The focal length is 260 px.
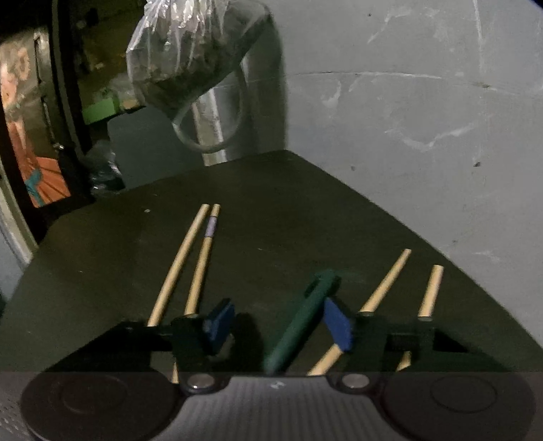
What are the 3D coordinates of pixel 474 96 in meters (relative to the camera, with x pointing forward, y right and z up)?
(0.126, 0.135, 0.088)

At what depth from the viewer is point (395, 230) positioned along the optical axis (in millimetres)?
228

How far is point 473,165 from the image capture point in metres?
0.148

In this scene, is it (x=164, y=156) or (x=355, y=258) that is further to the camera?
(x=164, y=156)

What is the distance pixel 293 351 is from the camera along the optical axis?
14.2 cm

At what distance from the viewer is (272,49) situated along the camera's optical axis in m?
0.413

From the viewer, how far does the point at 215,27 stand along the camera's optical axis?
1.000 ft

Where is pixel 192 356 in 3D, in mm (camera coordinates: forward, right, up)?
(65, -22, -37)

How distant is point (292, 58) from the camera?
357 mm

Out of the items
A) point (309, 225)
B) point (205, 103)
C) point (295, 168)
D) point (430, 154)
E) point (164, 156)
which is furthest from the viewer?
point (164, 156)

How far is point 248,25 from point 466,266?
0.433 meters

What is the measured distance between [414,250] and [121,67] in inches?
79.67

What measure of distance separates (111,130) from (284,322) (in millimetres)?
1052

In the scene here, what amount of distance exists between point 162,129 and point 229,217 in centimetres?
85.7

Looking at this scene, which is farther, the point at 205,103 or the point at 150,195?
the point at 205,103

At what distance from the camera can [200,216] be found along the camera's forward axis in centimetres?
29.2

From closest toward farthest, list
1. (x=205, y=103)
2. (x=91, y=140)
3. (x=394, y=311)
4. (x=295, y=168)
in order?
(x=394, y=311) < (x=295, y=168) < (x=205, y=103) < (x=91, y=140)

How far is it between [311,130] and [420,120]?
211 millimetres

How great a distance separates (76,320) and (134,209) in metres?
0.206

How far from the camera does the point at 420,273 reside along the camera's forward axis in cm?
17.7

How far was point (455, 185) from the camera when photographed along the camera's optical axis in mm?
170

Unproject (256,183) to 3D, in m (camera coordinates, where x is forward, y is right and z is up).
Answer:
(0.361, -0.020, 0.051)

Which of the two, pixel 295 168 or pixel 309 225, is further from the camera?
pixel 295 168
